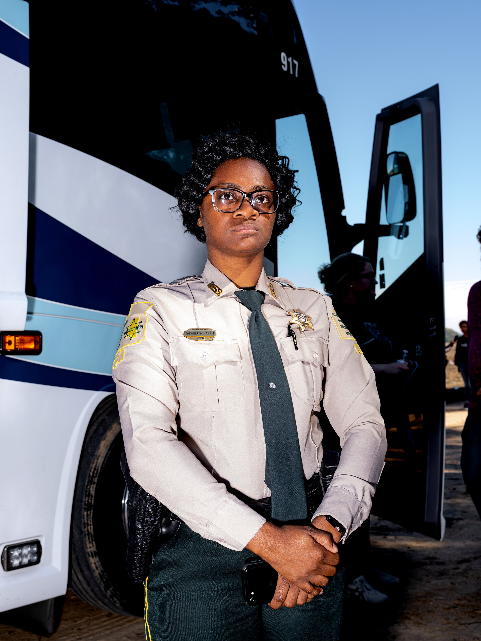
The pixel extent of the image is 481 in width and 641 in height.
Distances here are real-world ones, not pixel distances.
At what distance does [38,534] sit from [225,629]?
1167 millimetres

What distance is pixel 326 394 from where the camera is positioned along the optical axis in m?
1.60

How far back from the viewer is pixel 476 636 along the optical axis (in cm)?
274

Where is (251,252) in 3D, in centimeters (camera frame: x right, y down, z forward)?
(3, -18, 157)

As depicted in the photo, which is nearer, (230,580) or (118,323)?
(230,580)

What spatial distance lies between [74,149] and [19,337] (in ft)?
2.68

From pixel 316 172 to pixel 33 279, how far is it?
2107mm

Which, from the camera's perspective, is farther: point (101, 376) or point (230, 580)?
point (101, 376)

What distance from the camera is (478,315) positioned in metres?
3.23

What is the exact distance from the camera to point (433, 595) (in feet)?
10.6

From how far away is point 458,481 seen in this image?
5911 mm

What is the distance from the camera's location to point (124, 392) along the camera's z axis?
135 cm

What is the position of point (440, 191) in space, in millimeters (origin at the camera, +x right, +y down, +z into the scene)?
(1151, -745, 3391)

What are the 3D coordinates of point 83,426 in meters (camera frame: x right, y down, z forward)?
(-0.64, 0.43, 2.40)

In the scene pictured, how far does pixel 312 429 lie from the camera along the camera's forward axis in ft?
5.02

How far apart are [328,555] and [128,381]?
0.59 metres

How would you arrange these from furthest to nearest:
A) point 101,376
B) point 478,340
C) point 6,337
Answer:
point 478,340 → point 101,376 → point 6,337

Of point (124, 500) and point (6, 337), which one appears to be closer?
point (6, 337)

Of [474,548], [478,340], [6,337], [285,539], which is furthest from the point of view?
[474,548]

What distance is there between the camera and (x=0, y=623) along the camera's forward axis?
108 inches

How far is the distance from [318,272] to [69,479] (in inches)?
77.0

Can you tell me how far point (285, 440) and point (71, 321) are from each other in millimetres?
1280

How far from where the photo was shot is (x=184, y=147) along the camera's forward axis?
9.44 feet
